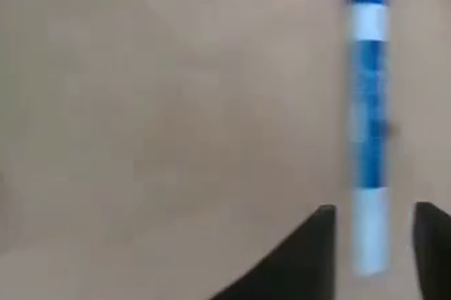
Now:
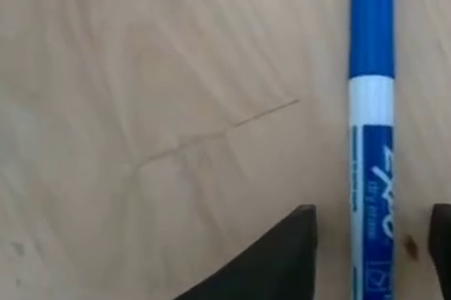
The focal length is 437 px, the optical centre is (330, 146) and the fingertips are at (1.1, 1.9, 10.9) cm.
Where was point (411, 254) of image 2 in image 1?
[399, 132]
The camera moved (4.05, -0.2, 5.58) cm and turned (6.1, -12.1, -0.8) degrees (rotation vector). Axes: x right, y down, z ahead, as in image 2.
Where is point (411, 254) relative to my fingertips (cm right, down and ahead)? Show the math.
Match in image 1: (399, 132)
Lens distortion: small
With the camera's turn undone = (399, 132) rotated by (-6.1, 12.1, 0.8) degrees = (499, 181)
Shift in x = 499 - 411 = 88 px
Pixels from centre = 499 - 330 = 169 px
Depth = (focal length * move right - pixels from centre * move ahead) / shift = (437 * 4.05 - 169 * 5.58) / 88 = (1769.85 - 943.02) / 88 = 826.83 / 88 = 9.4 cm
Right of the camera = (x - centre x) * depth / focal length = (411 - 330) * 9.4 / 437 = 1.7 cm
Down from the camera = (y - centre y) * depth / focal length = (254 - 146) * 9.4 / 437 = 2.3 cm
Offset = (right, down, depth) - fingertips = (1.7, 2.3, 9.4) - (1.1, 1.9, 10.9) = (0.6, 0.4, -1.5) cm
Between the fingers? yes
